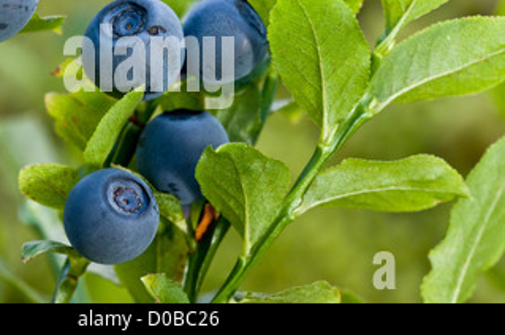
The green leaf located at (385, 185) — depth? A rough figure will do.
9cm
how far away is pixel (244, 207) from the camera in this shot
A rough figure will do.
9cm
What's the distance from my viewpoint to pixel (331, 116)? A rough figure will do.
9cm
